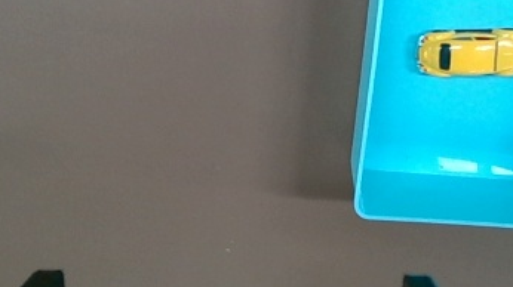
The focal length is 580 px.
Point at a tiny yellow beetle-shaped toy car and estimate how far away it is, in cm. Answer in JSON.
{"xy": [472, 52], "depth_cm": 55.6}
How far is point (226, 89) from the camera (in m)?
0.597
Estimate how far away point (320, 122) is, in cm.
60.4
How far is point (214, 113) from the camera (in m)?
0.602
